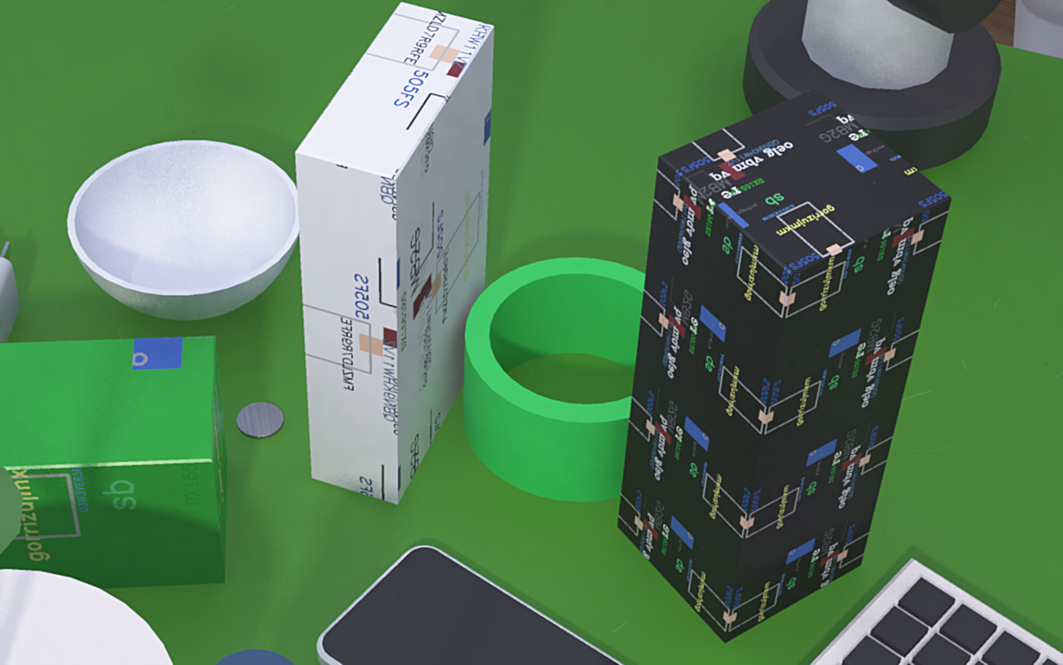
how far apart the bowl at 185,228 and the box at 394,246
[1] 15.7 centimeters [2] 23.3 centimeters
2
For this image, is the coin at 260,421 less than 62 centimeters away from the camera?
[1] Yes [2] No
2
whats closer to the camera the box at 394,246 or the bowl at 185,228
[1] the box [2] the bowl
1
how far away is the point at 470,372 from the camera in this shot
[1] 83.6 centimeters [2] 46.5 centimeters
1
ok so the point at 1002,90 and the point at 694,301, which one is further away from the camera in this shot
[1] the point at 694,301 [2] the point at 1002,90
2
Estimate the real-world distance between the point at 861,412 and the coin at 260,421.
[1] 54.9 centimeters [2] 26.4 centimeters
2
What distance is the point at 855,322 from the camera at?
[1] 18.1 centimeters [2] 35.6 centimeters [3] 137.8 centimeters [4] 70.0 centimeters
4
